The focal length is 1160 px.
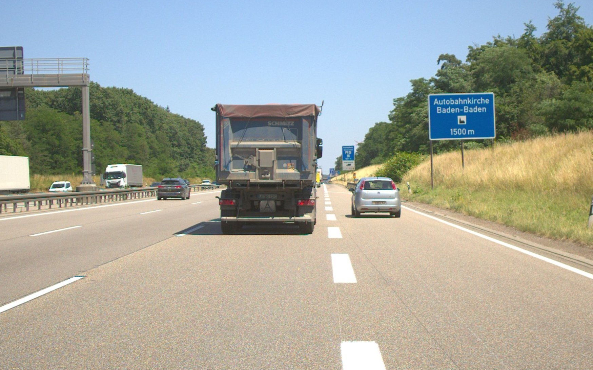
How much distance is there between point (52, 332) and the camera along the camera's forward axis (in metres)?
11.4

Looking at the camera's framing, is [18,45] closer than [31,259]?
No

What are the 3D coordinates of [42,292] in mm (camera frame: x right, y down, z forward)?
(-3309, 1395, 15149)

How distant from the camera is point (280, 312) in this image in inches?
515

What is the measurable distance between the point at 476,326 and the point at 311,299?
3.02 meters

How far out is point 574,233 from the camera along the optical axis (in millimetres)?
26371

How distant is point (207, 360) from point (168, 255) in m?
12.7

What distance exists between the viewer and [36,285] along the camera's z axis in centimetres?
1607

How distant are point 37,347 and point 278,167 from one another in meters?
17.9

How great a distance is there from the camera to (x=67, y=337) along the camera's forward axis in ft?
36.2

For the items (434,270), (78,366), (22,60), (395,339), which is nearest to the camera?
(78,366)

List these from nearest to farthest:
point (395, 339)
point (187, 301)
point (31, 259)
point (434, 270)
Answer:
1. point (395, 339)
2. point (187, 301)
3. point (434, 270)
4. point (31, 259)

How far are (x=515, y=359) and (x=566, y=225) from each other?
2002cm

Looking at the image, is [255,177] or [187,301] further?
[255,177]

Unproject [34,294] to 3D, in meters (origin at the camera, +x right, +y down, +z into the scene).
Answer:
(-3.37, 1.40, 14.93)

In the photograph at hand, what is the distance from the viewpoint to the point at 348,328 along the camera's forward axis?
11.7 meters

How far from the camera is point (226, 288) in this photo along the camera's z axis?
51.9 ft

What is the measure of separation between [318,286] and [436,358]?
629cm

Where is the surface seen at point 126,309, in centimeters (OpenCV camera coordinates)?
(-194, 141, 1321)

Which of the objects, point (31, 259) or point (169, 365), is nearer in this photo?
point (169, 365)

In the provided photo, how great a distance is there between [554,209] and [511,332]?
73.6ft

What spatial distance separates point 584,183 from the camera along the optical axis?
1388 inches

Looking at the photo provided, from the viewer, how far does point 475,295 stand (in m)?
14.9
